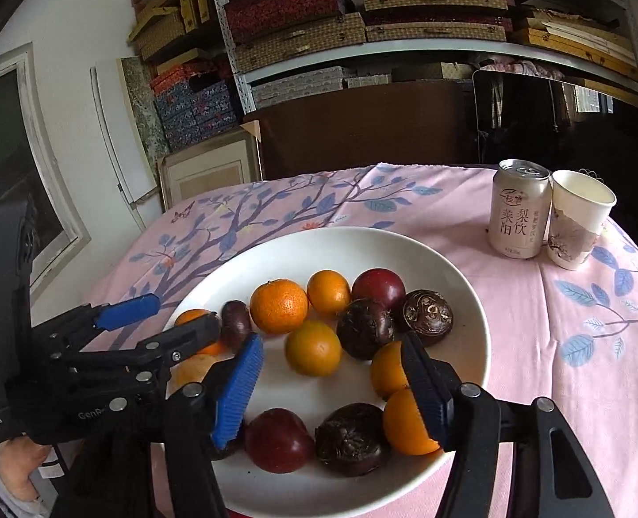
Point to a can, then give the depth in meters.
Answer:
(517, 209), 0.198 meters

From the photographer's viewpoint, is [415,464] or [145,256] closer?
[415,464]

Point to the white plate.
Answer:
(464,285)

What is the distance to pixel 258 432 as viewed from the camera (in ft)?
0.389

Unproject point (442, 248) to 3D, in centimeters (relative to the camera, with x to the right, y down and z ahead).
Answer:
(12.9, -1.2, 26.6)

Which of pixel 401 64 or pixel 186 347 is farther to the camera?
pixel 401 64

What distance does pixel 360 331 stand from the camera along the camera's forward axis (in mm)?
167

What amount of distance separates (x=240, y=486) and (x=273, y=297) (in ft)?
0.440

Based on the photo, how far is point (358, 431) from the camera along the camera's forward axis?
4.50 inches

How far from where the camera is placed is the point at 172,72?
41.47 inches

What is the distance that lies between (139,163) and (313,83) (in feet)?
3.250

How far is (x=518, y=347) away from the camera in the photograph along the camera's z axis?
0.154 m

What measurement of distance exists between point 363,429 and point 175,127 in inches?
63.41

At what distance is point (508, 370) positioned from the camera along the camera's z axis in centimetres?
14.4

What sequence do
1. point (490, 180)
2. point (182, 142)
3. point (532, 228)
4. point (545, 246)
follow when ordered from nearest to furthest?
1. point (532, 228)
2. point (545, 246)
3. point (490, 180)
4. point (182, 142)

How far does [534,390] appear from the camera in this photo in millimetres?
124

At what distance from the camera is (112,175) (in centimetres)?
103.6

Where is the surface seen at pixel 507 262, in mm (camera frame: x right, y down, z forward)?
(187, 3, 225)

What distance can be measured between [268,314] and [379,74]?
3.674 ft
